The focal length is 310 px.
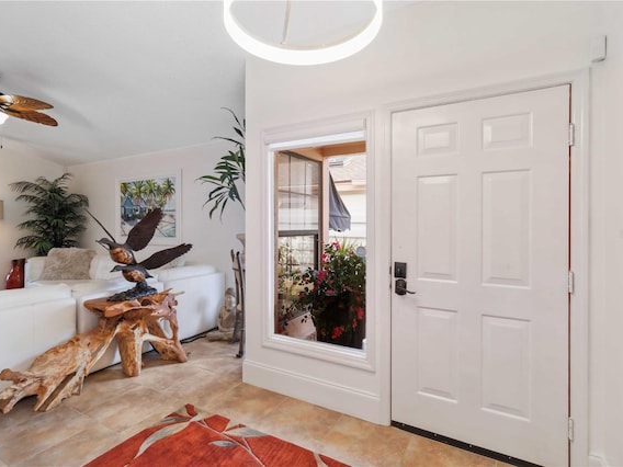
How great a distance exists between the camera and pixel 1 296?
7.30ft

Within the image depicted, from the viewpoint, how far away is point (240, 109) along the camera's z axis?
3564 millimetres

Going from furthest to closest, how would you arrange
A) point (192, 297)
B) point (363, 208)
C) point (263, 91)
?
point (363, 208), point (192, 297), point (263, 91)

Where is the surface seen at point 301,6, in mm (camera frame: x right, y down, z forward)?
(-70, -1501, 2074)

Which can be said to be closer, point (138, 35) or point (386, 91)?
point (386, 91)

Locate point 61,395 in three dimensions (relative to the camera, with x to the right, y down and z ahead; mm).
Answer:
(-1808, 1172, 2255)

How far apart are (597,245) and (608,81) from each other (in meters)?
0.76

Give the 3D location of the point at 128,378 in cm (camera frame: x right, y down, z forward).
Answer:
(-157, 125, 269)

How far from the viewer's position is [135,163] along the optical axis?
17.0ft

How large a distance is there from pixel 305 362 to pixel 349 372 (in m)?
0.36

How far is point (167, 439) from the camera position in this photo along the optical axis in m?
1.89

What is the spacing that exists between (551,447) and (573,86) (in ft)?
6.05

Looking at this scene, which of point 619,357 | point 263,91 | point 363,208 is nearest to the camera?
point 619,357

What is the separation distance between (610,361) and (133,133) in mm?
5242

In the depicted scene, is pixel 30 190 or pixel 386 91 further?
pixel 30 190

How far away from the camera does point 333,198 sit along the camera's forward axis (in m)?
4.18

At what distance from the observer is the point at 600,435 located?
155 cm

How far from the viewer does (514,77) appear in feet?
5.55

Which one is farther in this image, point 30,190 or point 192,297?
point 30,190

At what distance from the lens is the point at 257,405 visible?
2280 millimetres

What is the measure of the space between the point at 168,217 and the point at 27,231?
9.94 feet

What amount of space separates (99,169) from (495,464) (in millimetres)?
6751

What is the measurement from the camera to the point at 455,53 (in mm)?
1832
